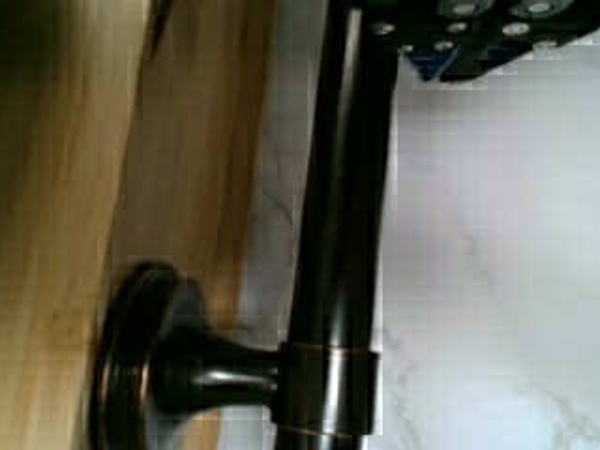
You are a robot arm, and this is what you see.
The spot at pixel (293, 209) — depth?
It's roughly 0.245 m from the lens.
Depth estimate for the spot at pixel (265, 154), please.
Around 0.251 m.
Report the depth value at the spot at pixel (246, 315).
That's 0.239 m.
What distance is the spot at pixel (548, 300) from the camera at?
Its depth is about 0.232 m.
